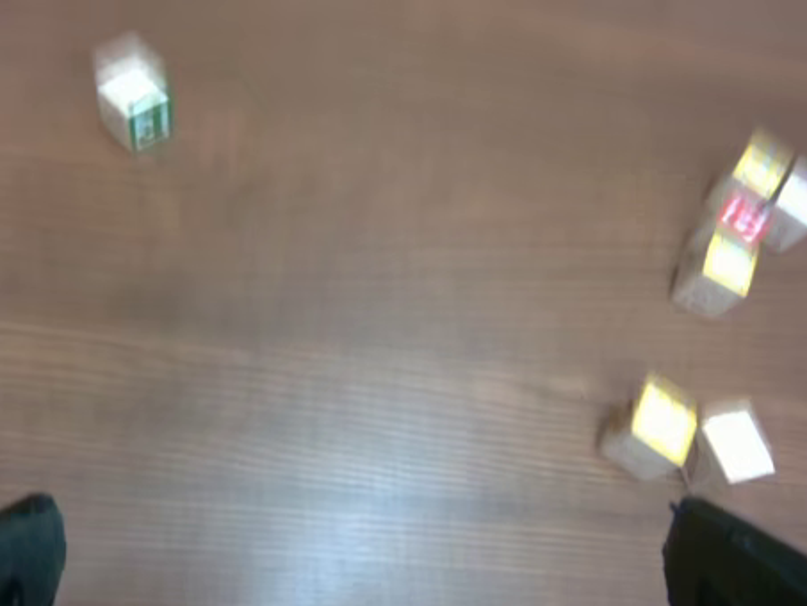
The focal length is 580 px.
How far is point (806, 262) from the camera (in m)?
0.404
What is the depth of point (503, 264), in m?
0.353
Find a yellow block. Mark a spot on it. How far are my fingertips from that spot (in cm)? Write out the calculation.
Where the fingertips would meet: pixel (348, 527), depth: about 9.5 cm
Yellow block: pixel (663, 426), depth: about 28.4 cm
Forward = object depth - fingertip depth = 28.4 - 9.5 = 18.9 cm
Right of the fingertips: about 15.4 cm
Down from the fingertips: about 1.8 cm
Total distance = sqrt(forward^2 + right^2 + down^2) = sqrt(18.9^2 + 15.4^2 + 1.8^2) = 24.4 cm
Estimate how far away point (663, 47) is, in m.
0.496
